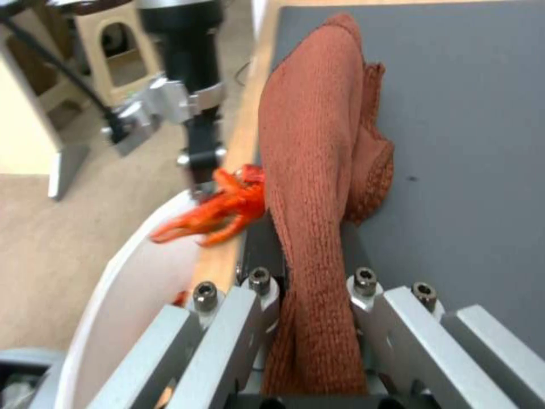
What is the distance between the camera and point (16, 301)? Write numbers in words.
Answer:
Nine hundred fifty-two millimetres.
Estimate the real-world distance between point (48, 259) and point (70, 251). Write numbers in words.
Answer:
Seventy-six millimetres.
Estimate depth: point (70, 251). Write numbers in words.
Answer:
One thousand sixty-two millimetres.
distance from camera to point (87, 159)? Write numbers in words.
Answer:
One thousand three hundred fifty-nine millimetres.
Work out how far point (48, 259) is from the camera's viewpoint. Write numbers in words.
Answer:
One thousand forty-five millimetres.
